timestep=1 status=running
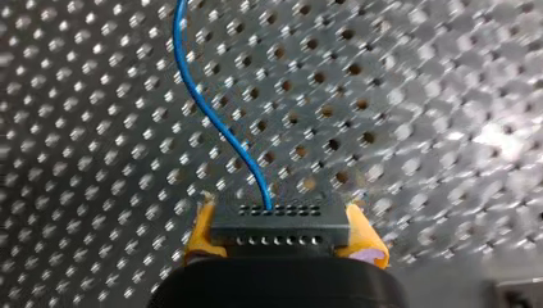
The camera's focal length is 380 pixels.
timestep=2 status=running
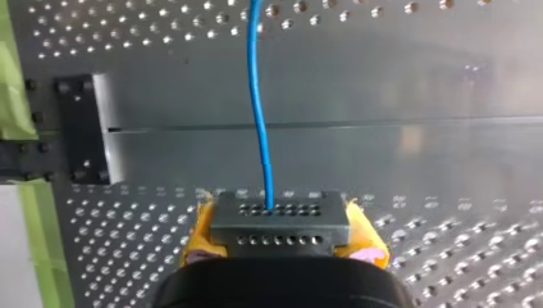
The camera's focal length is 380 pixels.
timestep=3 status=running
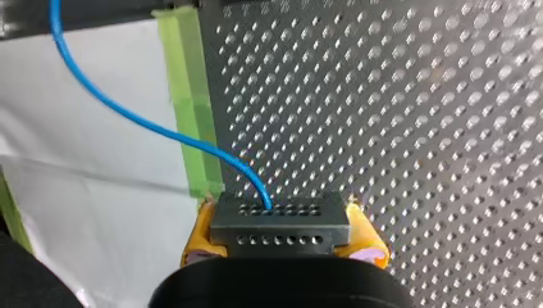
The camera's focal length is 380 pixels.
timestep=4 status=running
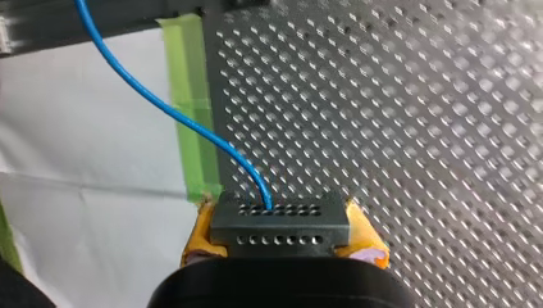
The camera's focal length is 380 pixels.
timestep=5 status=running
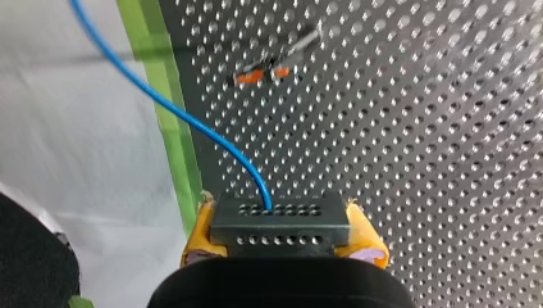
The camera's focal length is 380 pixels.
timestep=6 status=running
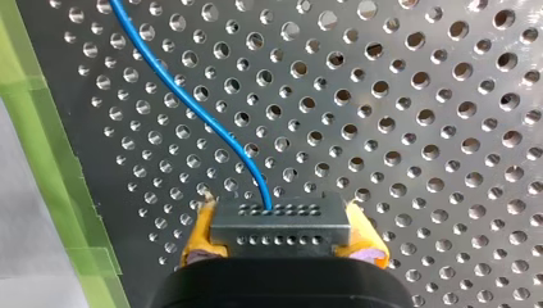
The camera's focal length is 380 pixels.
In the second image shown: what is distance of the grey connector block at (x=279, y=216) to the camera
4.4 inches
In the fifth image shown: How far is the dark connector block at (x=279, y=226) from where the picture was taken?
4.2 inches
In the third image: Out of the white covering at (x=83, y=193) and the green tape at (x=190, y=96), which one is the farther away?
the white covering
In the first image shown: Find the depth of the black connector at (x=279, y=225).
4.3 inches
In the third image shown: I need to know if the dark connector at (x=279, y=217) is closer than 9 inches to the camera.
yes
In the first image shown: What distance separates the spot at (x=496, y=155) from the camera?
8.0 inches
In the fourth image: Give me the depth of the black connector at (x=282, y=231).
4.2 inches
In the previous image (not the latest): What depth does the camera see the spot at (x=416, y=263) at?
17.3 inches
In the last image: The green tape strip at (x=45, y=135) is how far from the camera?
10.3 inches
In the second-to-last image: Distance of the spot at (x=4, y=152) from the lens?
23.1 inches
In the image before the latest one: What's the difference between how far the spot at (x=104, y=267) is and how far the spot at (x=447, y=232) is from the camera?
9.3 inches
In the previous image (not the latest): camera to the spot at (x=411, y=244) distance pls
17.0 inches
